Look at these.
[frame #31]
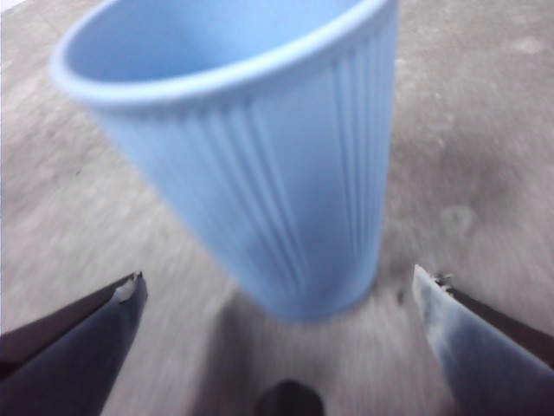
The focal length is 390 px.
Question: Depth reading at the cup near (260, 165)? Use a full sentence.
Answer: The cup near (260, 165) appears at a camera distance of 0.078 m.

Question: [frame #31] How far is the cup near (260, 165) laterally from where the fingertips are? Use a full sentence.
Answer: The sideways correction needed to align the end effector with the cup near (260, 165) is 0.005 m left.

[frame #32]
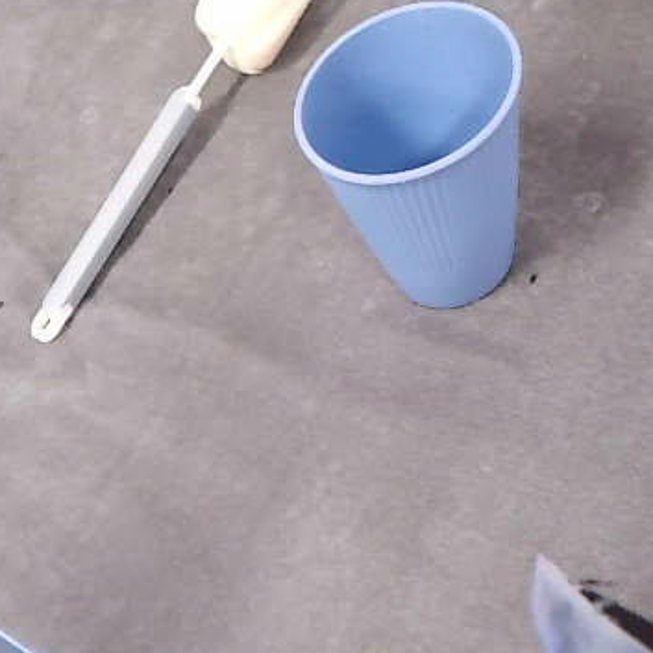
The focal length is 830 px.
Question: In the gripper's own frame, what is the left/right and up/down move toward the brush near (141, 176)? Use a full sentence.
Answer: The alignment correction needed for the brush near (141, 176) in the tool frame is 0.065 m left and 0.036 m up.

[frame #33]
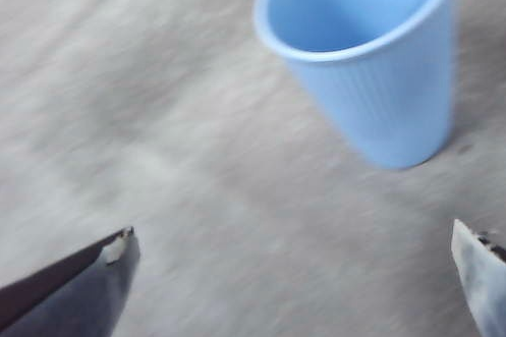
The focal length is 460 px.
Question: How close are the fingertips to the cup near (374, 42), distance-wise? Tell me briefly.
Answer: The cup near (374, 42) lies roughly 0.077 m from the fingertips.

